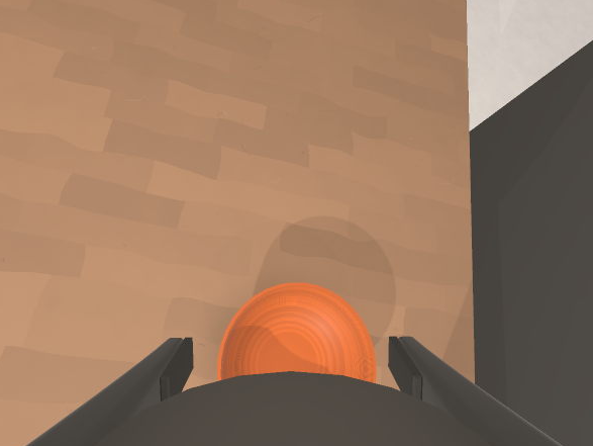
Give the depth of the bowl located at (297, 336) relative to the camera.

Approximately 39.1 centimeters

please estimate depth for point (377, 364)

Approximately 41.0 centimeters

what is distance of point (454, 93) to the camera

Approximately 55.6 centimeters

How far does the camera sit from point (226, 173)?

Approximately 42.5 centimeters

